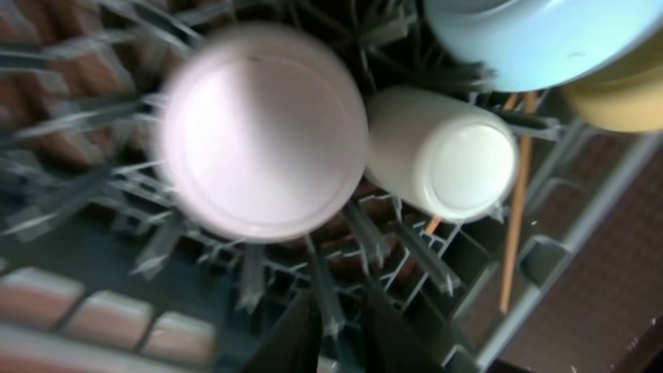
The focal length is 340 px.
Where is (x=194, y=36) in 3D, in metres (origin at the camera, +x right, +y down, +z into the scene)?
(-0.085, -0.091, 0.203)

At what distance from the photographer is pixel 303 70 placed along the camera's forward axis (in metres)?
0.147

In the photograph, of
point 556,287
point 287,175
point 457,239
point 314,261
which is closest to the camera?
point 287,175

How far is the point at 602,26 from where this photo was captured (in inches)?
5.49

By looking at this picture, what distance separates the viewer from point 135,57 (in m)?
0.206

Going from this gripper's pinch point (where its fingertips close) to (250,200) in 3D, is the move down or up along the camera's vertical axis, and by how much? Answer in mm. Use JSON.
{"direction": "up", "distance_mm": 27}

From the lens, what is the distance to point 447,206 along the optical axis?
0.168 metres

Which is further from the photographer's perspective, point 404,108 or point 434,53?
point 434,53

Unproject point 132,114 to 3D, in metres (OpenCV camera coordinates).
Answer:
(-0.126, -0.046, 0.209)

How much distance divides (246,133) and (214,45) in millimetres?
39

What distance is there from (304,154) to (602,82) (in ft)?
0.523

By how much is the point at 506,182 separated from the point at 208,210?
146 millimetres

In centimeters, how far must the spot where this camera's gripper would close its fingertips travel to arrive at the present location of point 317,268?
15.7

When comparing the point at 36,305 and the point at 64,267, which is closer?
the point at 36,305

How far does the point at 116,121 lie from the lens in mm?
211

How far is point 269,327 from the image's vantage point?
0.243 meters

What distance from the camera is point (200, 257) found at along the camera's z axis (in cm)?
25.1

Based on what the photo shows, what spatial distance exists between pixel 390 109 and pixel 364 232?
0.246 feet

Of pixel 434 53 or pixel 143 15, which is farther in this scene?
pixel 434 53

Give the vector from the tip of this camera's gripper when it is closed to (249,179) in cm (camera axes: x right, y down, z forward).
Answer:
(-3.9, -3.7, 6.1)

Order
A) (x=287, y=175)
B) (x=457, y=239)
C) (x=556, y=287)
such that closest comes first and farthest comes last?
(x=287, y=175), (x=457, y=239), (x=556, y=287)

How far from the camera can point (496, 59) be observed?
0.164 meters

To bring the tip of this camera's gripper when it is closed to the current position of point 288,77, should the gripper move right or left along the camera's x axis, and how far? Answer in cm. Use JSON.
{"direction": "left", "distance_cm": 1.9}

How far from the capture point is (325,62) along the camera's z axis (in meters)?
0.149

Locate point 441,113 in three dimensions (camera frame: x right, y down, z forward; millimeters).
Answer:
(52, -36, 164)

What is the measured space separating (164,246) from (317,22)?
0.534ft

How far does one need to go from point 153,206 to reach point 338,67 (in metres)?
0.166
